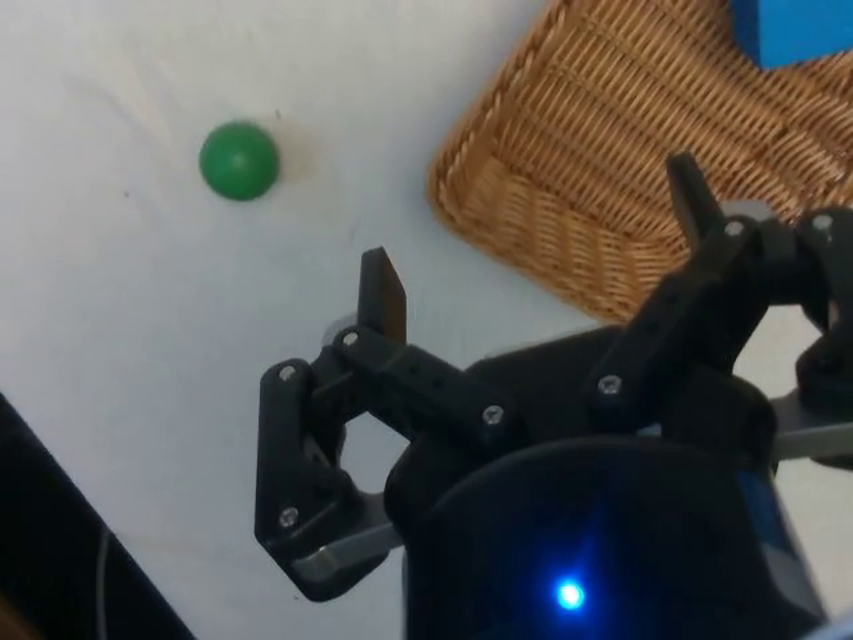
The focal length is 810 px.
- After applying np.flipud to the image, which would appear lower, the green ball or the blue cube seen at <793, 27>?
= the blue cube
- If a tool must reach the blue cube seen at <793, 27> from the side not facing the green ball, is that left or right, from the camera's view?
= right
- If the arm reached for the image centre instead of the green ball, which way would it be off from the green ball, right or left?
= right
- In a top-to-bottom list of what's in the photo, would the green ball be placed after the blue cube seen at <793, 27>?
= yes
